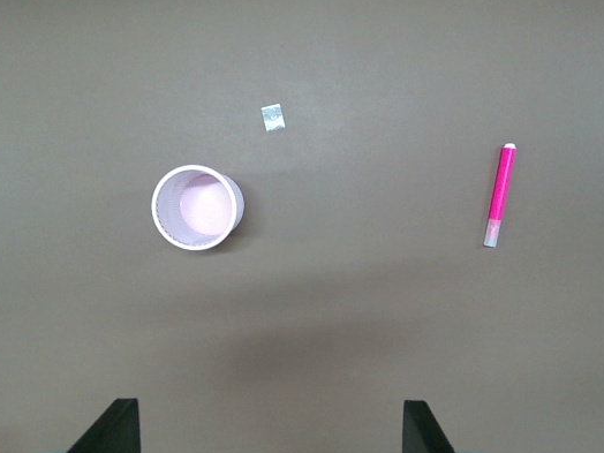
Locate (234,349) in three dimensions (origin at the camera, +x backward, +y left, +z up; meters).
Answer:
(-0.585, 0.089, -0.163)

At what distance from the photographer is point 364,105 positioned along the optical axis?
560 mm

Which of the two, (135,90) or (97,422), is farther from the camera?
(135,90)

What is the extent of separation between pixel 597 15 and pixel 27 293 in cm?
80.0

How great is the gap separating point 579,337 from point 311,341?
14.21 inches

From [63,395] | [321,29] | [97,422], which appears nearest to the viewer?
[97,422]

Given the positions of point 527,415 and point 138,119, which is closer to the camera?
point 138,119

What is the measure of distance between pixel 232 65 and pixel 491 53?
321 millimetres

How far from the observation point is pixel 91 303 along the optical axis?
1.886 ft

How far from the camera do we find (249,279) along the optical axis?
0.577m

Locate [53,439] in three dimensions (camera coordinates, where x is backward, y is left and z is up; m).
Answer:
(-0.591, 0.338, -0.290)

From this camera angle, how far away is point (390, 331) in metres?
0.587

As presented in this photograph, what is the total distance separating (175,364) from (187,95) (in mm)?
348

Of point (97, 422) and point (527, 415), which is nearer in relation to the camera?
point (97, 422)

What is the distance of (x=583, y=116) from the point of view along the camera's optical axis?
0.567 metres

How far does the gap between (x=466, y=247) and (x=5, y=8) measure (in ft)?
2.098

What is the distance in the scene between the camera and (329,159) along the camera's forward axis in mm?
566

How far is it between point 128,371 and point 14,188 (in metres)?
0.276

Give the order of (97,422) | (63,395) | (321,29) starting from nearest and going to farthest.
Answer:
(97,422)
(321,29)
(63,395)

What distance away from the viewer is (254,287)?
1.896 feet

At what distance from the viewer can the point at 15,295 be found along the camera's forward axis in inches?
22.51

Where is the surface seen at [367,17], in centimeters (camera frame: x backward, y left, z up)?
(-55.0, -7.9, 25.4)

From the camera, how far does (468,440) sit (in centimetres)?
60.4
